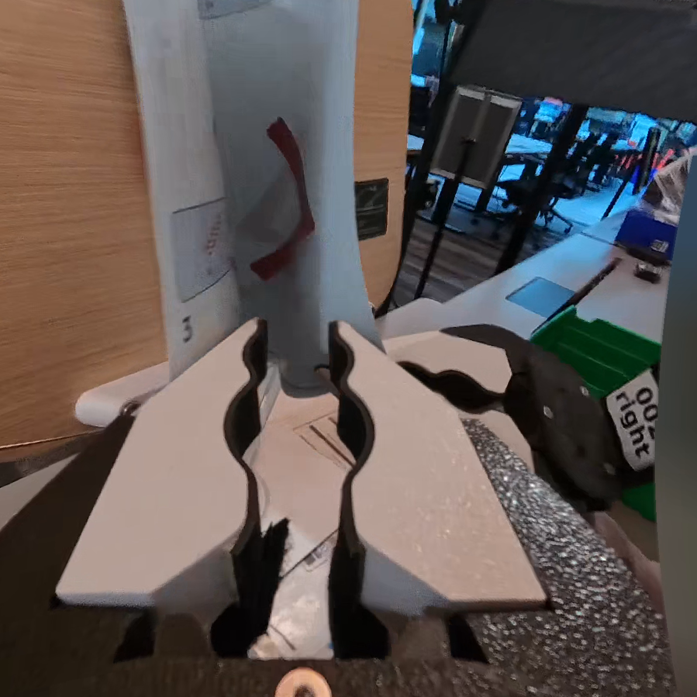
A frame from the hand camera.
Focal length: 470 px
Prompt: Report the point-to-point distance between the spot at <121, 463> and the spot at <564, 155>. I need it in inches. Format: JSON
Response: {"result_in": 67.1}

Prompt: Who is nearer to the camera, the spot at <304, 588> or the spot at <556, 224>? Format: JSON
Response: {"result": "spot at <304, 588>"}

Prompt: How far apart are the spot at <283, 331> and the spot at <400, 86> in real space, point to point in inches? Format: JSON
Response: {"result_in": 10.3}

